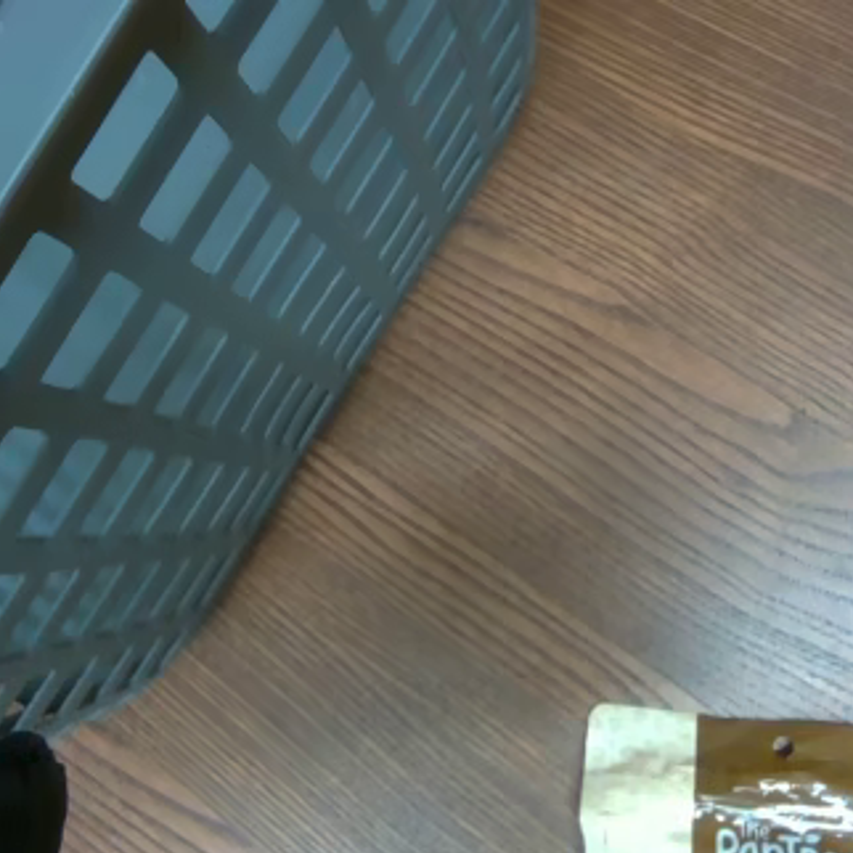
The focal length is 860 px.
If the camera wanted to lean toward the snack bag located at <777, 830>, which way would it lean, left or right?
right
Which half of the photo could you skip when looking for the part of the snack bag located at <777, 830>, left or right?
left
